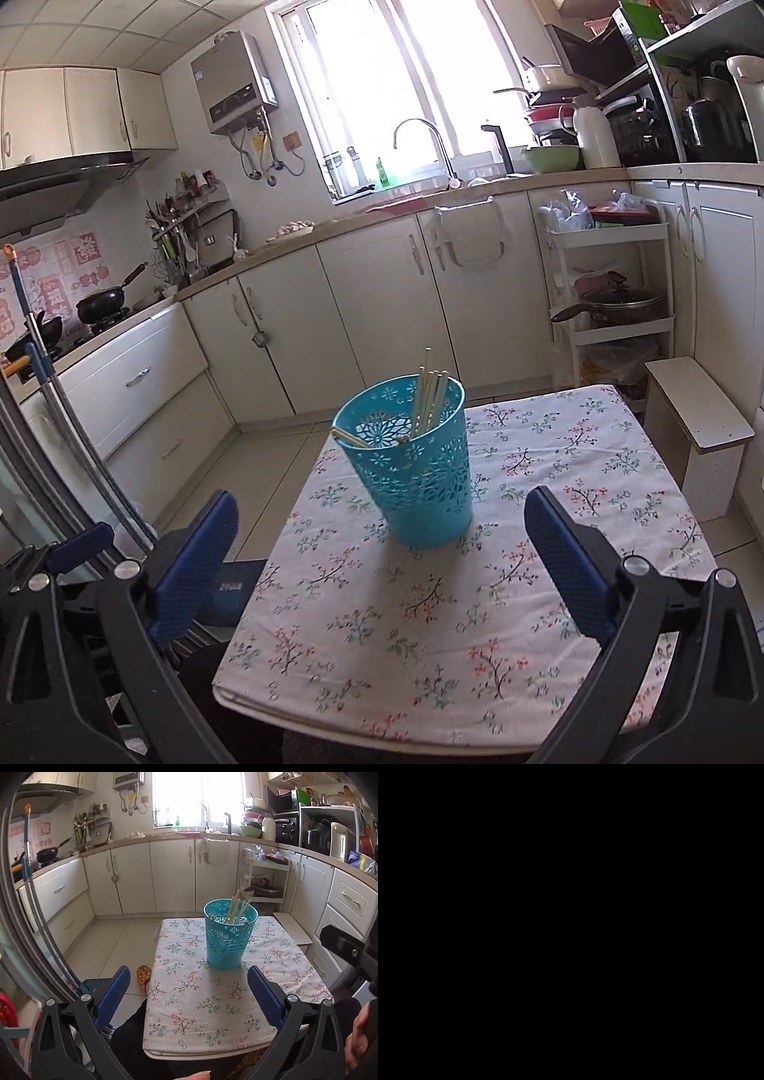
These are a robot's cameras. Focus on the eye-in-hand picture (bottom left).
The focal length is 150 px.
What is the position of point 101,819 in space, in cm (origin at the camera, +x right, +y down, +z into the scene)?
(-104.2, -126.8, 116.6)

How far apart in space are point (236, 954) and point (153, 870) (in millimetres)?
1044

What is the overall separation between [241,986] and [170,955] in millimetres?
221

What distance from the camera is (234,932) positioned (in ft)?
0.954

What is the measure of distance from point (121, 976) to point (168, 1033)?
223 mm

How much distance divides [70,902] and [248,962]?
1.378 meters

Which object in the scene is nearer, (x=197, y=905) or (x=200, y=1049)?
(x=200, y=1049)

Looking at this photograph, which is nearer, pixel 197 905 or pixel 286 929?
pixel 286 929

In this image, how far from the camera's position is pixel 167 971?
0.373 m

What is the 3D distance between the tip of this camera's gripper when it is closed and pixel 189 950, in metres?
0.312

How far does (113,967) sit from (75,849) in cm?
154.9

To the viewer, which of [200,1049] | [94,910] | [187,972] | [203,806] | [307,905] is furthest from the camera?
[94,910]

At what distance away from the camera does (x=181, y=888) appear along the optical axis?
1228 mm

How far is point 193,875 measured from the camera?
1.158 meters

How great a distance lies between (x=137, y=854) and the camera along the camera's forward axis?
3.456ft

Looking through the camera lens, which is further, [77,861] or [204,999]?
[77,861]

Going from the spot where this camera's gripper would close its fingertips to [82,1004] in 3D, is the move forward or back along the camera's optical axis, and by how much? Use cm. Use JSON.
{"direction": "back", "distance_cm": 7.5}

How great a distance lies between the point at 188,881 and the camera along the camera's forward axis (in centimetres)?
118.7

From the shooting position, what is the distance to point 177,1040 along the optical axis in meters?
0.216

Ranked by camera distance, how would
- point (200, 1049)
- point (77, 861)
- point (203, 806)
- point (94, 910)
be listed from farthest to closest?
1. point (94, 910)
2. point (203, 806)
3. point (77, 861)
4. point (200, 1049)

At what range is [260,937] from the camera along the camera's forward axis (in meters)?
0.478

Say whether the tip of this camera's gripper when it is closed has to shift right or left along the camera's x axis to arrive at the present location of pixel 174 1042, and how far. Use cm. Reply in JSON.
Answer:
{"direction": "left", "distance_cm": 2.7}

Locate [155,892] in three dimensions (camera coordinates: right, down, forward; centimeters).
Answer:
(-29.6, -29.7, 125.3)

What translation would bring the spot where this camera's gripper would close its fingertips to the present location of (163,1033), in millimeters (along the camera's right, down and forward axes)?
(-50, 179, 99)

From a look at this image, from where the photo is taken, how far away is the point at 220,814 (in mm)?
1309

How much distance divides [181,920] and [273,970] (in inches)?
14.90

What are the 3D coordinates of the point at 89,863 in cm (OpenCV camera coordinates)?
(-93.3, -58.8, 105.1)
